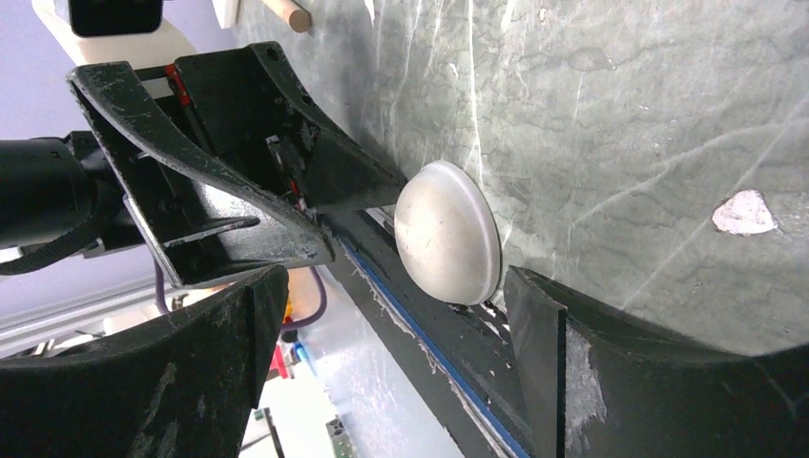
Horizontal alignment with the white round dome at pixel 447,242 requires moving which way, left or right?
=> Right.
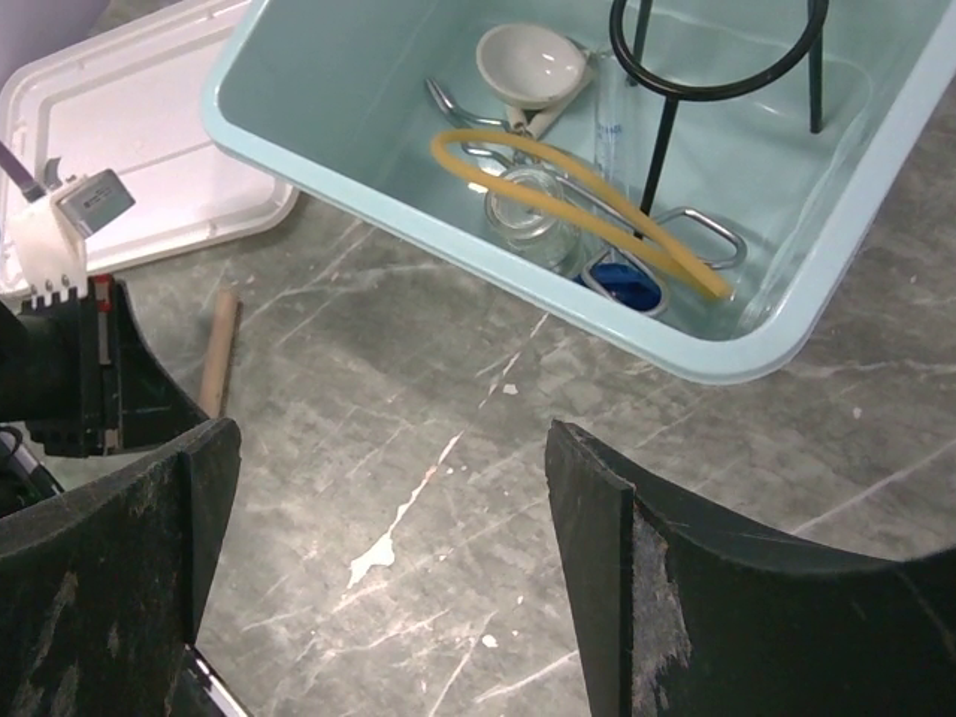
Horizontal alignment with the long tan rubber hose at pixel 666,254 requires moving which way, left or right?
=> Right.
